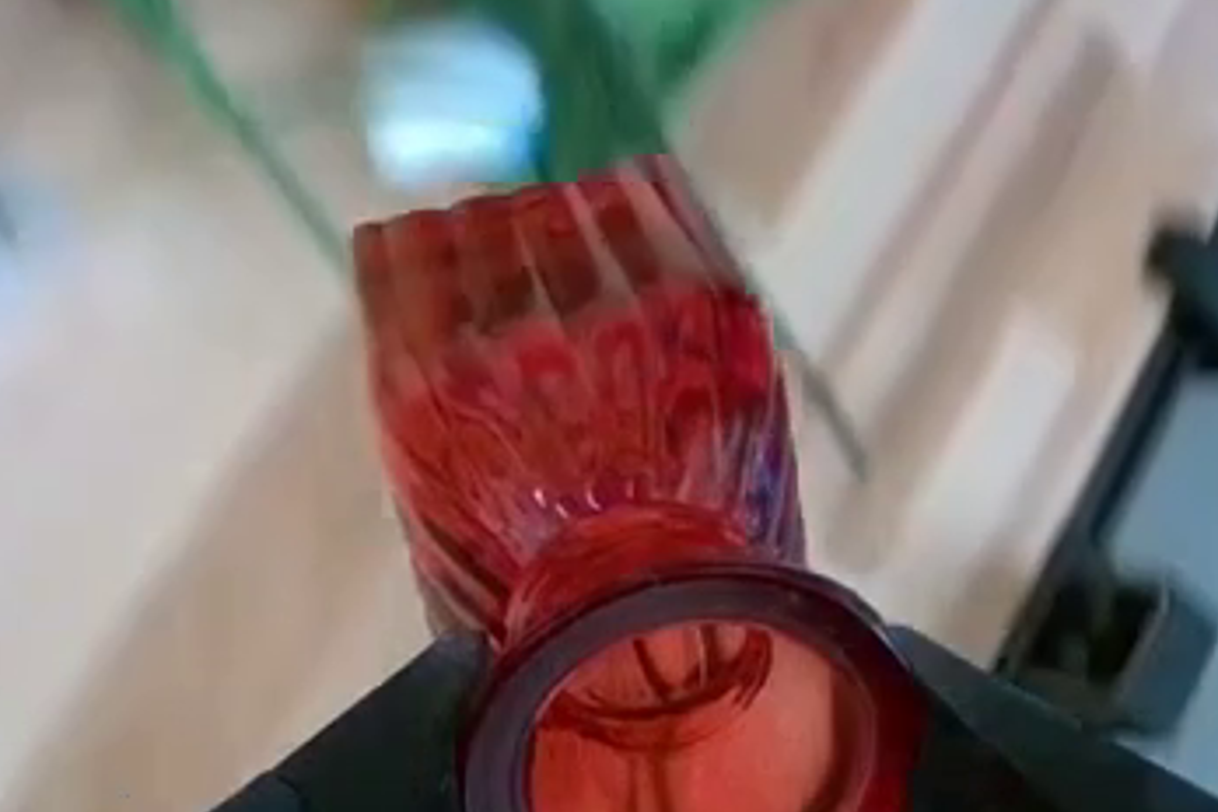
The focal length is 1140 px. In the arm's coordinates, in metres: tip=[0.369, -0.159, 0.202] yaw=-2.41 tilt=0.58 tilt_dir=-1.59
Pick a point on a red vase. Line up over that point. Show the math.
Red vase: at (691, 740)
Where the gripper would land: (689, 684)
Gap right in the picture ≈ -0.005 m
Gap up in the picture ≈ -0.004 m
Picture right, in the arm's axes = (cos(yaw), sin(yaw)) = (cos(-2.41), sin(-2.41)) = (-0.744, -0.668)
Picture up, in the arm's axes = (-sin(yaw), cos(yaw)) = (0.668, -0.744)
Move = gap right × picture right + gap up × picture up = -0.005 × (-0.744, -0.668) + (-0.004) × (0.668, -0.744) = (0.001, 0.006) m
Goal = tip + move = (0.369, -0.159) + (0.001, 0.006) = (0.370, -0.153) m
Length of the move = √(0.001² + 0.006²) = 0.006 m
Lined up already (within 0.02 m)? 0.006 < 0.02, so yes
